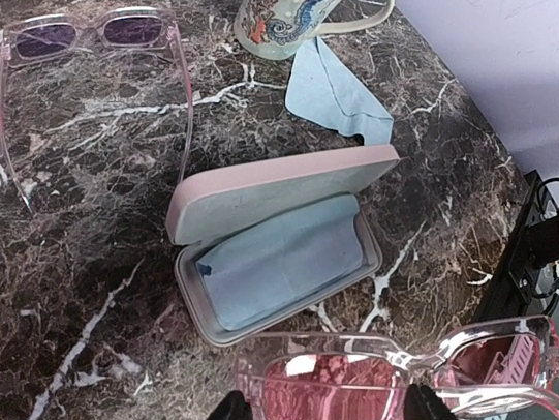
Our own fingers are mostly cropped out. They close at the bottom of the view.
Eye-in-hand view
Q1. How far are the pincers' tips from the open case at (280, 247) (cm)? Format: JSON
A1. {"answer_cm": 16.8}

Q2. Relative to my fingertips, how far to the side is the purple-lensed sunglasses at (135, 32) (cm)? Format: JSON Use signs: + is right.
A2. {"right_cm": -17.4}

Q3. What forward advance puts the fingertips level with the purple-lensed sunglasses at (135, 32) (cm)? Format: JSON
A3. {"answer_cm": 24.6}

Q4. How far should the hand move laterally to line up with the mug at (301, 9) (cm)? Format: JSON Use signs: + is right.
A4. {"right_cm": -2.2}

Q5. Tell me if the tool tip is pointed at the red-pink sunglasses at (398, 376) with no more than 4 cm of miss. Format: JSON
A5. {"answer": true}

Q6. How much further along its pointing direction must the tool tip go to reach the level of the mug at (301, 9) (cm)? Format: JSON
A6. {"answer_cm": 26.1}

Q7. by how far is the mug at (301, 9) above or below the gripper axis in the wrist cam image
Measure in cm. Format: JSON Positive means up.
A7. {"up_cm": 14.0}

